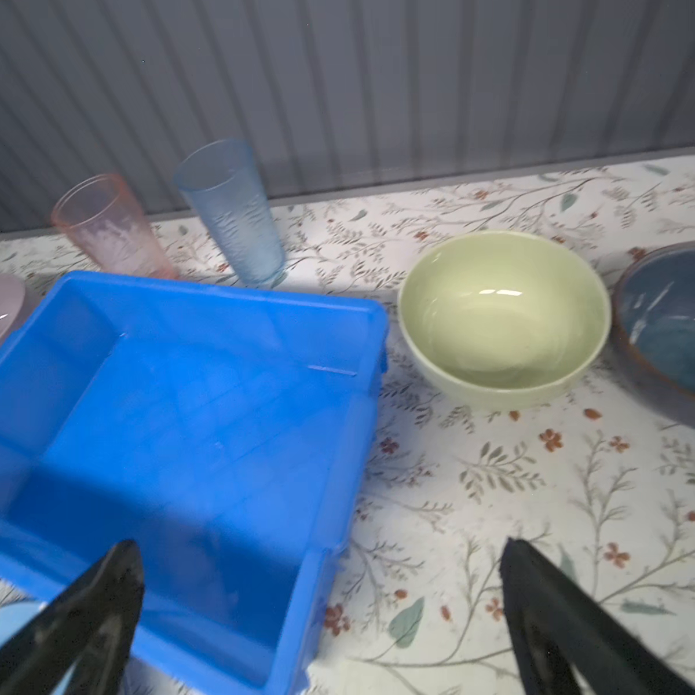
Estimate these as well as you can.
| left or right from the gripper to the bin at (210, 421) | left |
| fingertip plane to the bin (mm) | 254 |
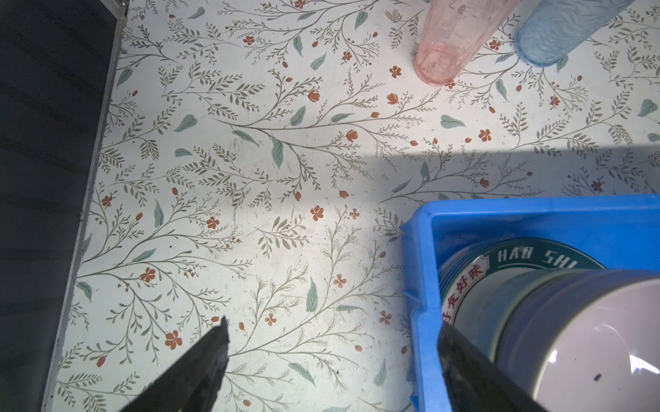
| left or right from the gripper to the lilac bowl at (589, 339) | right |
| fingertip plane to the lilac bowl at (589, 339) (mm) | 46 |
